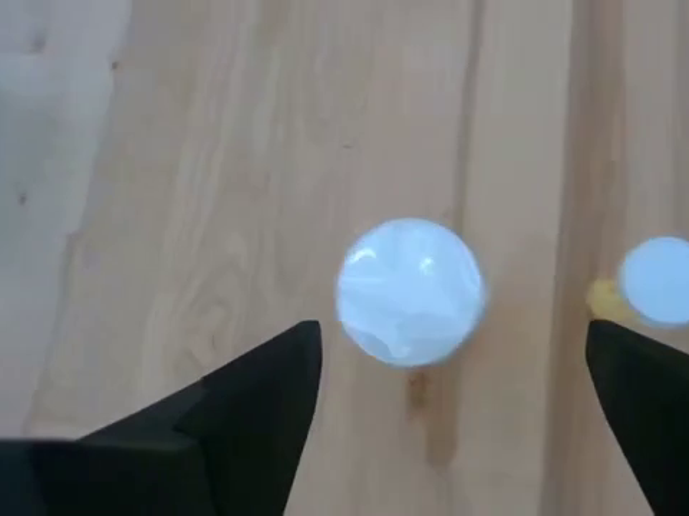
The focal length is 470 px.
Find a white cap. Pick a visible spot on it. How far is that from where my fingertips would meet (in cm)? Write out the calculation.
Where the fingertips would meet: at (457, 343), depth ≈ 11.0 cm
White cap: at (412, 291), depth ≈ 14.2 cm
Ahead = object depth - fingertip depth = 14.2 - 11.0 = 3.2 cm
Right of the fingertips ≈ -1.1 cm
Down from the fingertips ≈ -1.0 cm
Distance = sqrt(ahead^2 + right^2 + down^2) = sqrt(3.2^2 + (-1.1)^2 + (-1.0)^2) = 3.5 cm
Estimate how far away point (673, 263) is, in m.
0.14
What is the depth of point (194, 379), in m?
0.21
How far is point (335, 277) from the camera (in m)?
0.21
